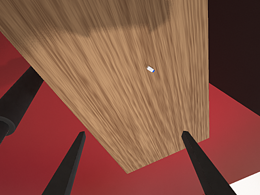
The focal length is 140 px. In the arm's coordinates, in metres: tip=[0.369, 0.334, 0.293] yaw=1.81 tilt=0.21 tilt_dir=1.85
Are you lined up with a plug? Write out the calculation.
Plug: at (150, 69)
Spot straight below the gripper: (105, 53)
Offset right in the image ≈ 0.138 m
Offset up in the image ≈ -0.058 m
Image right, in the arm's axes = (cos(yaw), sin(yaw)) = (cos(1.81), sin(1.81)) = (-0.237, 0.972)
Image up, in the arm's axes = (-sin(yaw), cos(yaw)) = (-0.972, -0.237)
Move = offset right × image right + offset up × image up = 0.138 × (-0.237, 0.972) + (-0.058) × (-0.972, -0.237) = (0.024, 0.148) m
Target = tip + move = (0.369, 0.334) + (0.024, 0.148) = (0.393, 0.482) m
Distance to move = √(0.024² + 0.148²) = 0.150 m
Lined up (within 0.02 m)? 0.150 ≥ 0.02, so no
